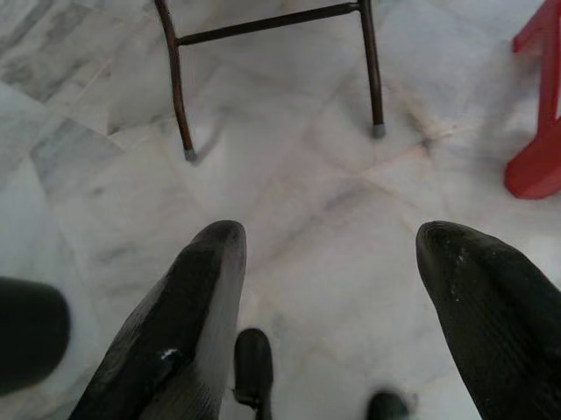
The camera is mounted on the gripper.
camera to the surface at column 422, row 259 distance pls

approx. 0.100 meters

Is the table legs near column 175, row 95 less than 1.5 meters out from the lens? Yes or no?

yes

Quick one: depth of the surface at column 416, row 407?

approx. 0.588 meters

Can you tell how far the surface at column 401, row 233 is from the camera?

approx. 0.679 meters

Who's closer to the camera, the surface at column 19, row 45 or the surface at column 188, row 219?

the surface at column 188, row 219

